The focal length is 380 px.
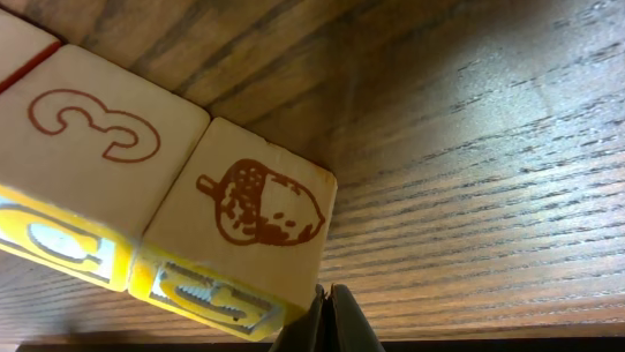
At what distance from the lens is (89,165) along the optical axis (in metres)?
0.067

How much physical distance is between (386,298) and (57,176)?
100 mm

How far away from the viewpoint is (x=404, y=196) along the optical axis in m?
0.085

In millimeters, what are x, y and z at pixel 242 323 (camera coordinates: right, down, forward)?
(-14, 30, 78)

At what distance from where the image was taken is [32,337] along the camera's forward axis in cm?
32.4

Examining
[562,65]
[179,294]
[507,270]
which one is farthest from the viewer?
[507,270]

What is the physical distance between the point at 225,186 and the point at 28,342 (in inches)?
15.50

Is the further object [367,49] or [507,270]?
[507,270]

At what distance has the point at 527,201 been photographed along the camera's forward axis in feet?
0.252

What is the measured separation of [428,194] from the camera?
82 millimetres

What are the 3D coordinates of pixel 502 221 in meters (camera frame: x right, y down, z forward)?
(0.043, 0.010, 0.083)

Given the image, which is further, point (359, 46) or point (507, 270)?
point (507, 270)

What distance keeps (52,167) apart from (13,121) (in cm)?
1.1

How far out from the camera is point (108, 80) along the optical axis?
0.074 meters

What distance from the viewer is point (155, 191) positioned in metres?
0.069

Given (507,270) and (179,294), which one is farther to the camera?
(507,270)

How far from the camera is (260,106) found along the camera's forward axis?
0.246ft

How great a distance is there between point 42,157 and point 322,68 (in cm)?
5.0

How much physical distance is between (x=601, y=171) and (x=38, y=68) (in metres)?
0.106

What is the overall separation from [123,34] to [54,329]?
296 millimetres

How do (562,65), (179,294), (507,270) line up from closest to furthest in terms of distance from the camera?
(562,65) < (179,294) < (507,270)

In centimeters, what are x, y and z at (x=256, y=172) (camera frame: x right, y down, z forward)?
(-1.1, -0.1, 7.8)

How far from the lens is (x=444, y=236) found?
9.2 cm
